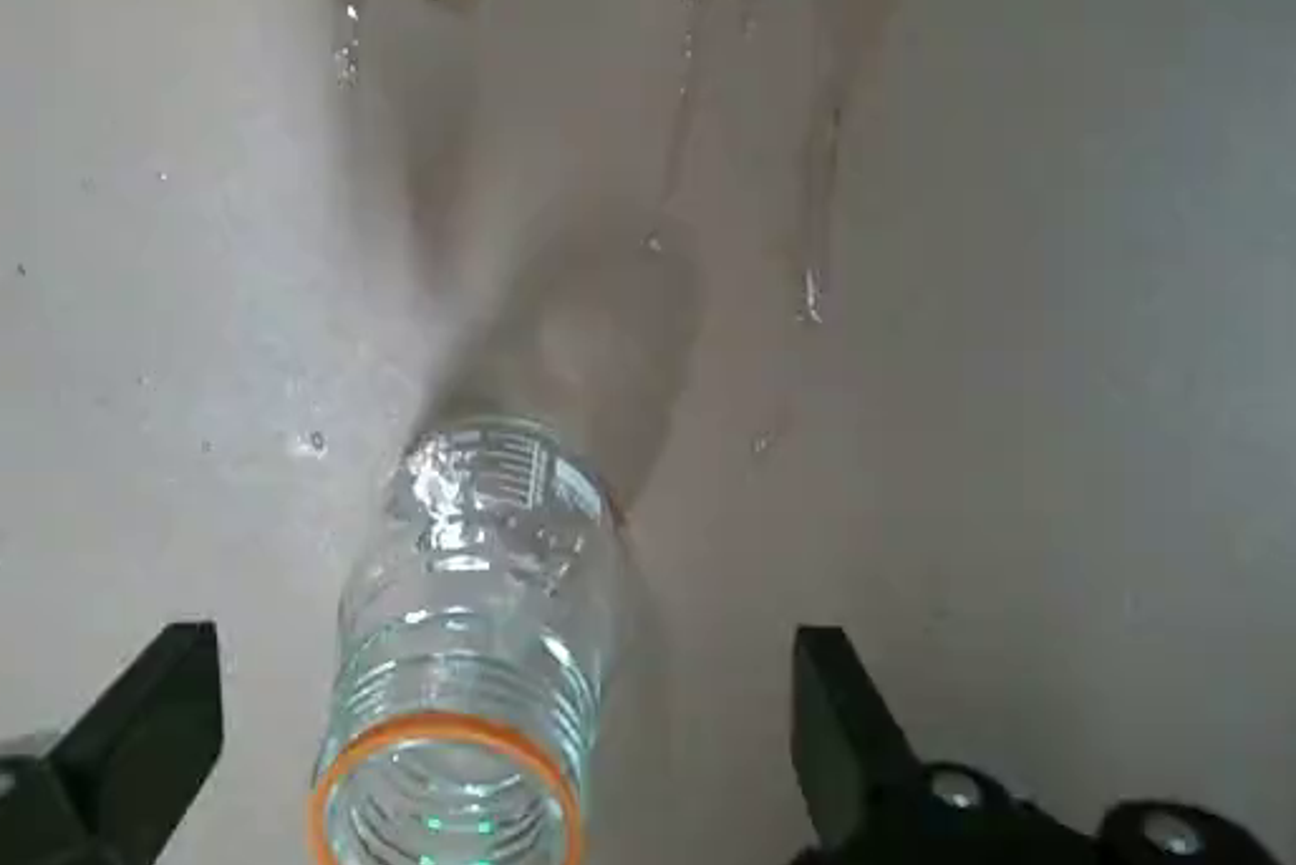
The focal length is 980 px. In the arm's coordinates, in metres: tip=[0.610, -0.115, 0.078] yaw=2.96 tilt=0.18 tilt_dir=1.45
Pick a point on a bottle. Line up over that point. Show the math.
Bottle: pixel (472, 714)
Going straight down, the gripper lands at: (530, 443)
Offset right in the image ≈ -0.006 m
Offset up in the image ≈ -0.007 m
Image right, in the arm's axes = (cos(yaw), sin(yaw)) = (cos(2.96), sin(2.96)) = (-0.984, 0.181)
Image up, in the arm's axes = (-sin(yaw), cos(yaw)) = (-0.181, -0.984)
Move = offset right × image right + offset up × image up = -0.006 × (-0.984, 0.181) + (-0.007) × (-0.181, -0.984) = (0.007, 0.006) m
Goal = tip + move = (0.610, -0.115) + (0.007, 0.006) = (0.617, -0.109) m
Length of the move = √(0.007² + 0.006²) = 0.009 m
Lined up before moving (within 0.02 m)? 0.009 < 0.02, so yes
